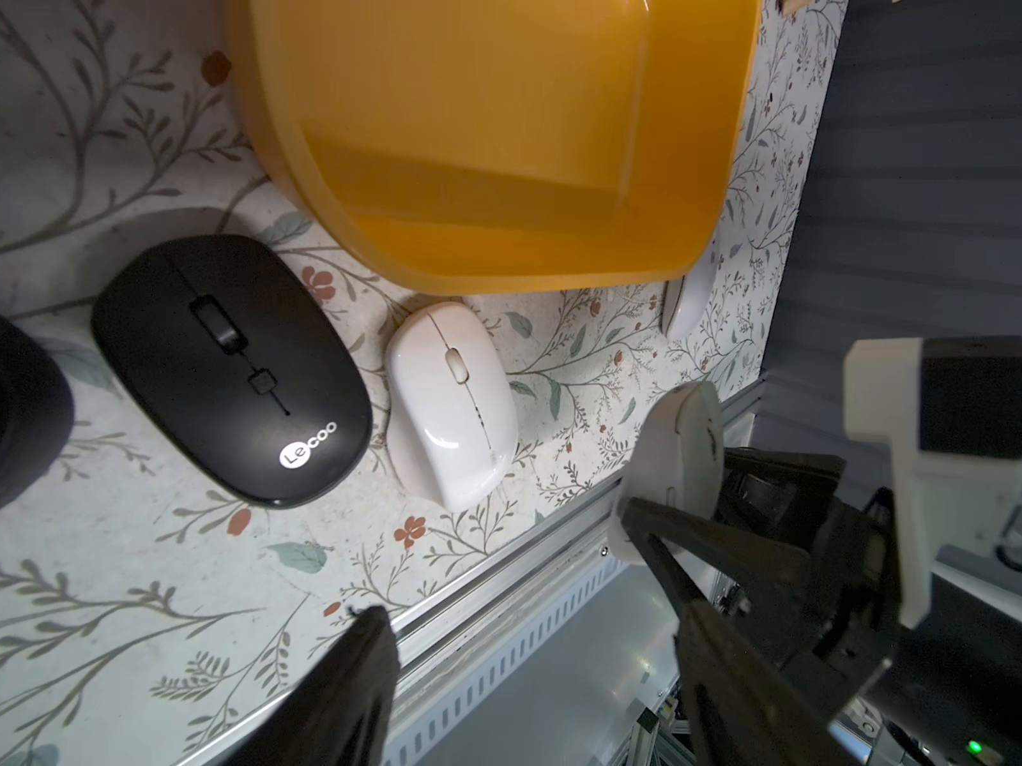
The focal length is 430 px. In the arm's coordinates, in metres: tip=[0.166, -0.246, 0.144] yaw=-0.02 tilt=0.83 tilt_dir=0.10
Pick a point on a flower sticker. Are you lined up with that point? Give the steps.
Flower sticker: at (412, 530)
Where the gripper would land if lowered straight down: (335, 457)
Error right in the picture ≈ 0.044 m
Error up in the picture ≈ -0.075 m
Picture right, in the arm's axes = (cos(yaw), sin(yaw)) = (cos(-0.02), sin(-0.02)) = (1.000, -0.020)
Picture up, in the arm's axes = (-sin(yaw), cos(yaw)) = (0.020, 1.000)
Move = error right * picture right + error up * picture up = 0.044 * (1.000, -0.020) + (-0.075) * (0.020, 1.000) = (0.042, -0.076) m
Goal = tip + move = (0.166, -0.246) + (0.042, -0.076) = (0.208, -0.322) m
Distance to move = sqrt(0.042^2 + (-0.076)^2) = 0.087 m
Lined up (within 0.02 m)? 0.087 >= 0.02, so no
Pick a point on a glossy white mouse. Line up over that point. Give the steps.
Glossy white mouse: at (451, 437)
Where the gripper would land if lowered straight down: (335, 457)
Error right in the picture ≈ 0.050 m
Error up in the picture ≈ -0.012 m (measured in the arm's xy plane; from this camera angle, the point appears above the landing spot)
Picture right, in the arm's axes = (cos(yaw), sin(yaw)) = (cos(-0.02), sin(-0.02)) = (1.000, -0.020)
Picture up, in the arm's axes = (-sin(yaw), cos(yaw)) = (0.020, 1.000)
Move = error right * picture right + error up * picture up = 0.050 * (1.000, -0.020) + (-0.012) * (0.020, 1.000) = (0.050, -0.013) m
Goal = tip + move = (0.166, -0.246) + (0.050, -0.013) = (0.216, -0.259) m
Distance to move = sqrt(0.050^2 + (-0.013)^2) = 0.052 m
Lined up before moving (within 0.02 m)? 0.052 >= 0.02, so no
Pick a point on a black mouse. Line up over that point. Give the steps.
Black mouse: at (225, 352)
Where the gripper would land if lowered straight down: (335, 457)
Error right in the picture ≈ -0.023 m
Error up in the picture ≈ 0.043 m
Picture right, in the arm's axes = (cos(yaw), sin(yaw)) = (cos(-0.02), sin(-0.02)) = (1.000, -0.020)
Picture up, in the arm's axes = (-sin(yaw), cos(yaw)) = (0.020, 1.000)
Move = error right * picture right + error up * picture up = -0.023 * (1.000, -0.020) + 0.043 * (0.020, 1.000) = (-0.022, 0.043) m
Goal = tip + move = (0.166, -0.246) + (-0.022, 0.043) = (0.144, -0.203) m
Distance to move = sqrt((-0.022)^2 + 0.043^2) = 0.048 m
Lined up before moving (within 0.02 m)? 0.048 >= 0.02, so no
